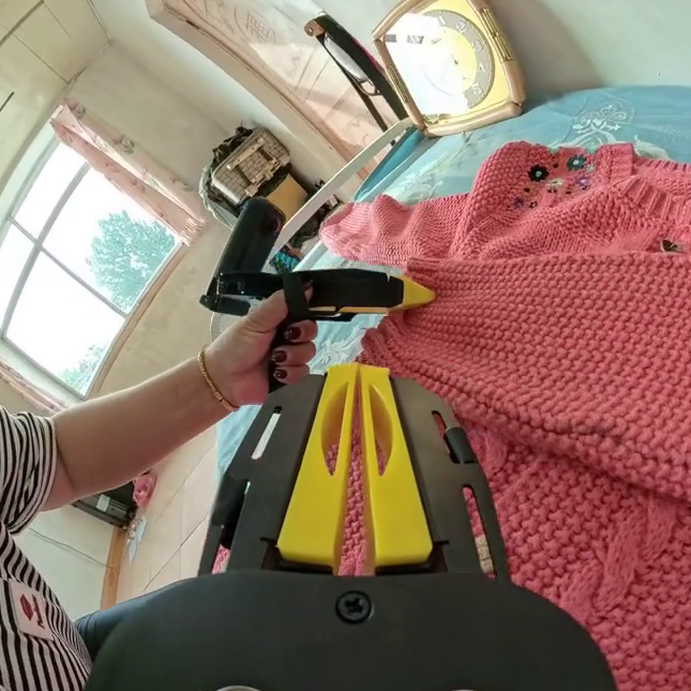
what depth is the point at (169, 511) at
I need it in centimeters.
=> ~186.8 cm
What's the depth to the point at (153, 250), in centimeters?
=> ~251.3 cm
17 cm: is the point at (598, 521) farther than that from the camera? Yes or no?
=> no
Give the depth of the point at (552, 136) relative to the camera. I need it in centimeters.
=> ~33.4 cm
Quick sanity check: the point at (573, 574) more than 4 cm out from the camera? Yes or no?
=> yes
Find how much deeper the point at (162, 300) is than the point at (415, 517) in this image. I need it in centimeters.
=> ~253.1 cm
What is the distance between the point at (162, 300) and the point at (552, 136), measured point to point, in centimeters?
=> ~307.0 cm
How far is it from the point at (598, 521) over to the point at (169, 511), in centimeters?
=> ~260.4 cm
